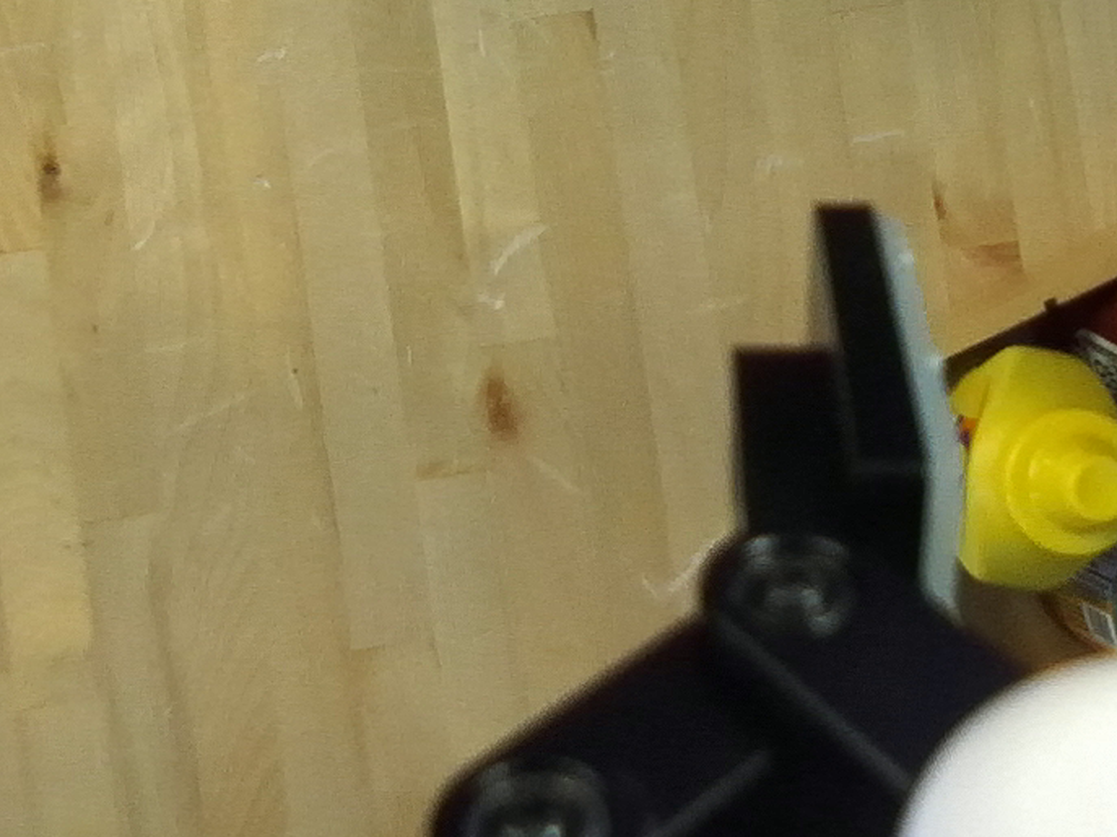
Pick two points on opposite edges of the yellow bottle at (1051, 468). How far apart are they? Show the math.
Actual size: about 6.7 cm
Edge pixels: (1045, 350), (1058, 585)
Size in the image = sqrt((1058 - 1045)^2 + (585 - 350)^2) = 235 px
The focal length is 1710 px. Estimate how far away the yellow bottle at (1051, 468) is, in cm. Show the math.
Depth = focal length * actual size / size in the image = 1710 * 6.7 / 235 = 48.8 cm
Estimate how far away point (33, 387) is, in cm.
58.2
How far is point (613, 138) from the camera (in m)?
0.604
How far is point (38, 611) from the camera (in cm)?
57.8
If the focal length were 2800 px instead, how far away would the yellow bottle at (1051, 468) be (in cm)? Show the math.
Depth = focal length * actual size / size in the image = 2800 * 6.7 / 235 = 79.8 cm
